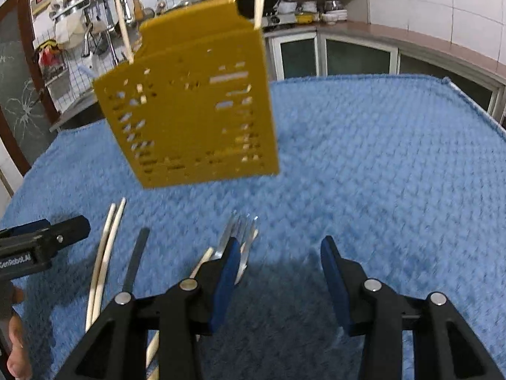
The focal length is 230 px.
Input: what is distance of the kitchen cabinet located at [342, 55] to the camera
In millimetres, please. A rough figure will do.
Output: Roughly 1110 millimeters.
